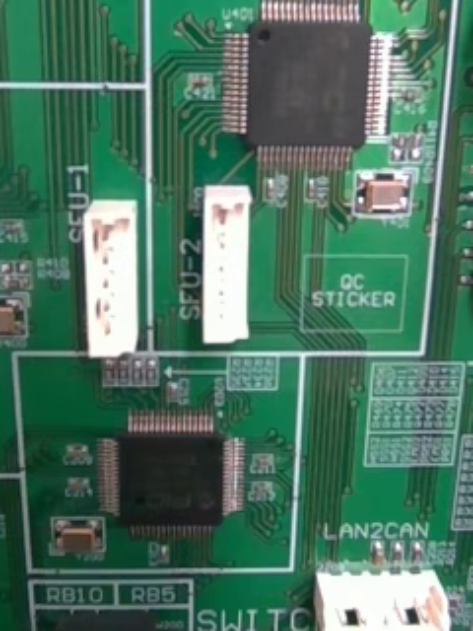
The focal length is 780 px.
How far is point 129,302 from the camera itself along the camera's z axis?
0.218 feet

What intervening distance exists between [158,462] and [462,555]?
0.032 meters

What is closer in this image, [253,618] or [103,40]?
[103,40]

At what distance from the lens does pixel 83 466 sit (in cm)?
7.4

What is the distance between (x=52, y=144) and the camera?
6.4 cm

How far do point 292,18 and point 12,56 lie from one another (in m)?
0.023

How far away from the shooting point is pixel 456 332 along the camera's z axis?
72mm

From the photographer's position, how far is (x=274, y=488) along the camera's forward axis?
76 mm

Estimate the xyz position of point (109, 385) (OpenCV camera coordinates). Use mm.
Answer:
(-12, 6, 71)

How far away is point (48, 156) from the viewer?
6.4cm

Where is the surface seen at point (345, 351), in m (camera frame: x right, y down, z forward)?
(0.010, 0.003, 0.072)

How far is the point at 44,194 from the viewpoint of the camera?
0.065 metres

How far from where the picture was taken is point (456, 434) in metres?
0.075

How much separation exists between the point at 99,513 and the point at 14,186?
0.107 ft

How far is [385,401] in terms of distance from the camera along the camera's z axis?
0.241 ft

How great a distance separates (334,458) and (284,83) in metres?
0.035

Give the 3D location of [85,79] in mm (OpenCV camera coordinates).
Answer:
(-12, -19, 62)
